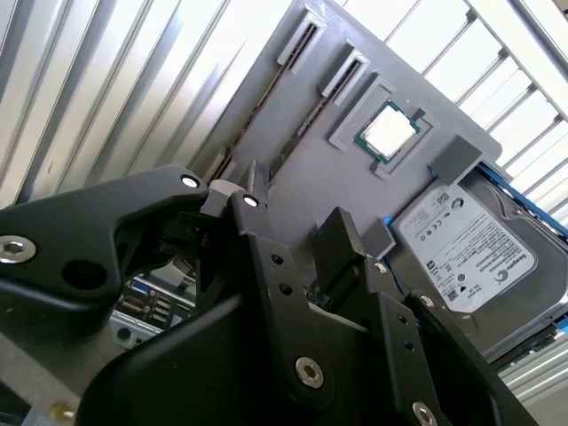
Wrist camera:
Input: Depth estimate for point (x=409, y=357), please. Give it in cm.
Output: 8.2 cm.
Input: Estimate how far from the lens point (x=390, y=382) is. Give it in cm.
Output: 7.3 cm.
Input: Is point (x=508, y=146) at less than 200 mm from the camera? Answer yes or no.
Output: No.
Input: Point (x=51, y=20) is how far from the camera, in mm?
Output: 229 mm.
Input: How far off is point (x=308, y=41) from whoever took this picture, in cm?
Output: 22.2 cm.
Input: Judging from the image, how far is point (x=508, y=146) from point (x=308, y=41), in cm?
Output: 19.4 cm.
